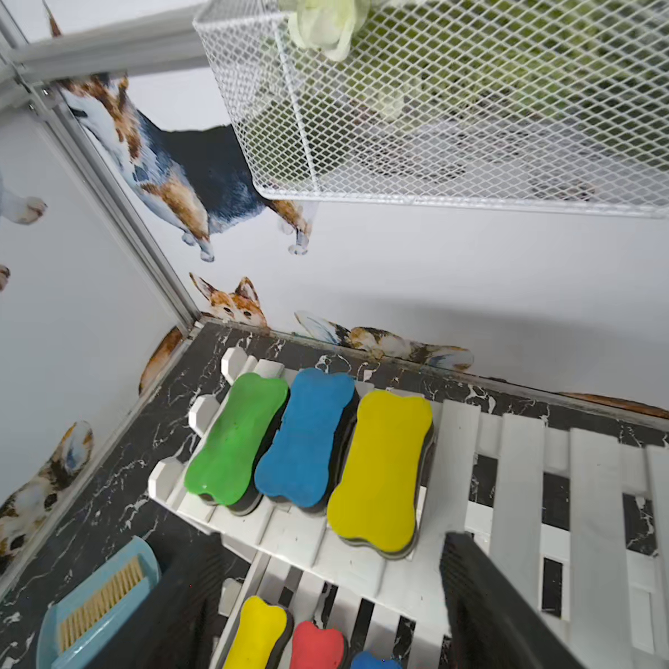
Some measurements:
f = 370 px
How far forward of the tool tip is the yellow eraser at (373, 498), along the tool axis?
5.9 cm.
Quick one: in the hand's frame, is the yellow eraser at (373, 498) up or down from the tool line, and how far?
4.7 cm down.
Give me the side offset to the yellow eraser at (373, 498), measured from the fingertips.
1.7 cm right.
